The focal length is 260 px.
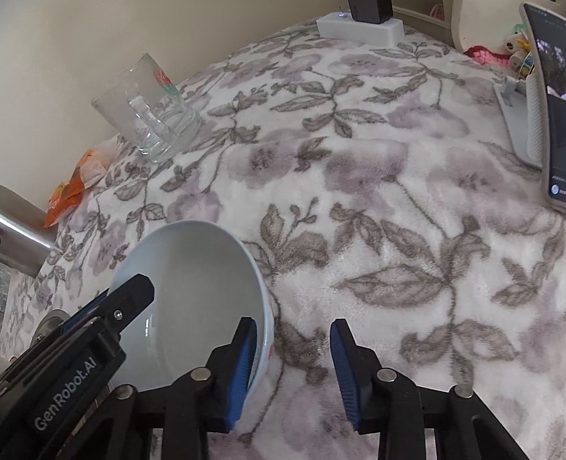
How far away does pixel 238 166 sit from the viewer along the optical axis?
219mm

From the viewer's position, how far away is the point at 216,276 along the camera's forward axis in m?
0.142

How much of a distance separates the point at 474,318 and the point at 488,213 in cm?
6.7

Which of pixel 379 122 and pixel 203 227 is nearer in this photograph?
pixel 203 227

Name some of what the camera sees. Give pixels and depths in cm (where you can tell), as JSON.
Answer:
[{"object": "bowl", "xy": [196, 279], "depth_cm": 14.8}, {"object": "stand", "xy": [534, 121]}, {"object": "cloth", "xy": [414, 253], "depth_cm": 13.6}]

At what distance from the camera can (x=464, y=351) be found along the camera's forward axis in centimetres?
10.2

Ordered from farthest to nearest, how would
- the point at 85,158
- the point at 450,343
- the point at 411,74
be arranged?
the point at 85,158 → the point at 411,74 → the point at 450,343

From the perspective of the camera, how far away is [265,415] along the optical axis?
0.406ft

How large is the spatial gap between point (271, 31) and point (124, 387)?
543 millimetres

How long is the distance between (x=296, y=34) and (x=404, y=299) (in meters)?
0.414

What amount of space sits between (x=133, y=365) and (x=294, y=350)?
0.101 m

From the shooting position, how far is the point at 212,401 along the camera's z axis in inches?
2.49

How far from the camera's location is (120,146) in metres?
0.368

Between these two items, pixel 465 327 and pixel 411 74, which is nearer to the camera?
pixel 465 327

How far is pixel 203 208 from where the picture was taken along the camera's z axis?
0.213 meters

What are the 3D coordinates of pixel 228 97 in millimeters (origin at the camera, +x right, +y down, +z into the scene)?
(-68, -164, 291)

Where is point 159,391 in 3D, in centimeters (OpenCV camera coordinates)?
(-4.1, 5.1, 6.6)

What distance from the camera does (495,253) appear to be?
117mm
